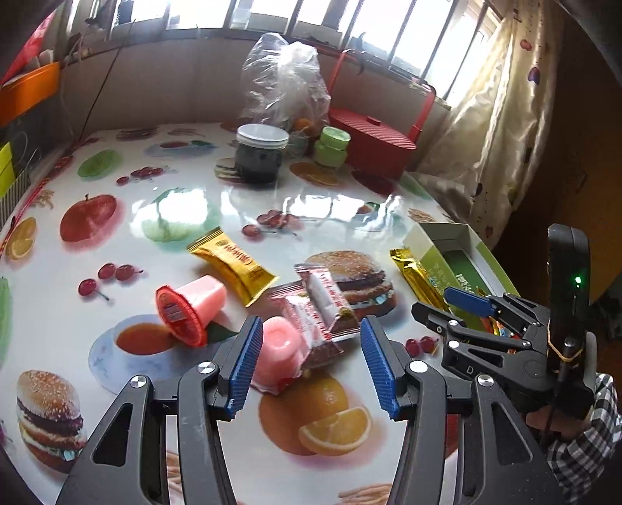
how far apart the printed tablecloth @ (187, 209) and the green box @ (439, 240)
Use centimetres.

34.2

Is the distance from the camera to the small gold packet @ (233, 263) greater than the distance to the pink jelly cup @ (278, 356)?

yes

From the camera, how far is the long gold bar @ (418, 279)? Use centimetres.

23.5

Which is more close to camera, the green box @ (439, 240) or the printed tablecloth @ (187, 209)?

printed tablecloth

